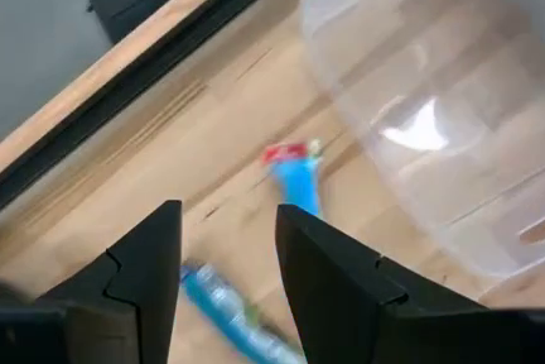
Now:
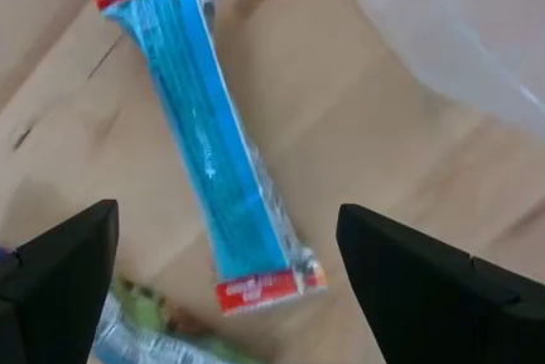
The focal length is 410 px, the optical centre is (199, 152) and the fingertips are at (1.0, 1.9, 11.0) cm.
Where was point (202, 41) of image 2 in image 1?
[310, 183]
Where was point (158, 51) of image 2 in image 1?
[291, 188]
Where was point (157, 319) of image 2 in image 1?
[259, 320]
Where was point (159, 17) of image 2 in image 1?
[292, 171]
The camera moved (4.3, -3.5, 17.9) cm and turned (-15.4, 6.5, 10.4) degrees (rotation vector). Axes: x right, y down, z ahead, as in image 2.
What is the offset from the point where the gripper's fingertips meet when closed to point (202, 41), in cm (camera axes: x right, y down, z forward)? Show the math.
Match in image 1: (310, 183)
Lens distortion: small
With the camera's turn undone = (310, 183) rotated by (15.4, -6.5, -10.4) degrees = (257, 56)
Parallax in x = 257 - 202 = 55 px
Pixels from centre = 257 - 199 = 58 px
Depth = (focal length × move right - pixels from centre × move ahead) / parallax = (410 × 4.3 - 58 × 17.9) / 55 = (1763 - 1038.2) / 55 = 724.8 / 55 = 13.2 cm
Right of the camera = (x - centre x) × depth / focal length = (202 - 199) × 13.2 / 410 = 0.1 cm
Down from the camera = (y - centre y) × depth / focal length = (41 - 152) × 13.2 / 410 = -3.6 cm
From the fingertips = (right, down, depth) - fingertips = (0.1, -3.6, 13.2) - (1.0, 1.9, 11.0) = (-0.9, -5.5, 2.2) cm
If I closed now, would that point be between the fingertips? no
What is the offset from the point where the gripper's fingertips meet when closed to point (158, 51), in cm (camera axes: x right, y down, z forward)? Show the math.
Match in image 1: (291, 188)
Lens distortion: small
With the camera's turn undone = (291, 188) rotated by (15.4, -6.5, -10.4) degrees = (239, 65)
Parallax in x = 239 - 158 = 81 px
Pixels from centre = 239 - 199 = 40 px
Depth = (focal length × move right - pixels from centre × move ahead) / parallax = (410 × 4.3 - 40 × 17.9) / 81 = (1763 - 716) / 81 = 1047 / 81 = 12.9 cm
Right of the camera = (x - centre x) × depth / focal length = (158 - 199) × 12.9 / 410 = -1.3 cm
Down from the camera = (y - centre y) × depth / focal length = (51 - 152) × 12.9 / 410 = -3.2 cm
From the fingertips = (right, down, depth) - fingertips = (-1.3, -3.2, 12.9) - (1.0, 1.9, 11.0) = (-2.3, -5.1, 1.9) cm
If I closed now, would that point be between the fingertips? no
